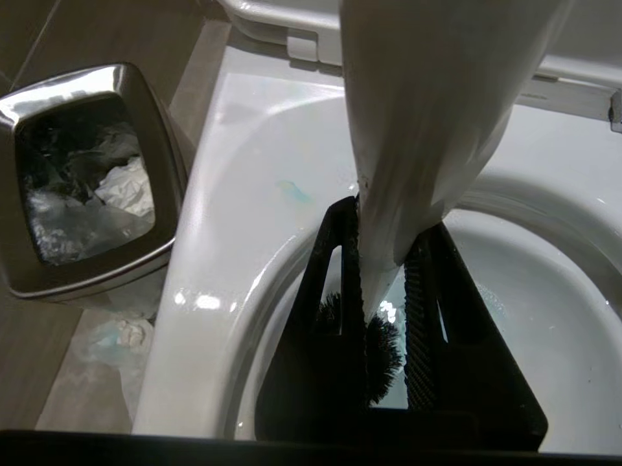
The surface at column 50, row 35 is at a depth of 48.8cm.
Seen from the camera, of the surface at column 182, row 120 and the surface at column 559, row 49 the further one is the surface at column 182, row 120.
The camera sees the surface at column 621, row 32 at a depth of 20.0cm.
Of the surface at column 94, row 83 and the surface at column 528, row 342, the more distant from the viewpoint is the surface at column 94, row 83.
In this image, the depth of the surface at column 594, row 261 is roughly 28.9cm.
The direct distance between the surface at column 50, row 35 and the surface at column 94, row 83 works out to 11.4cm.
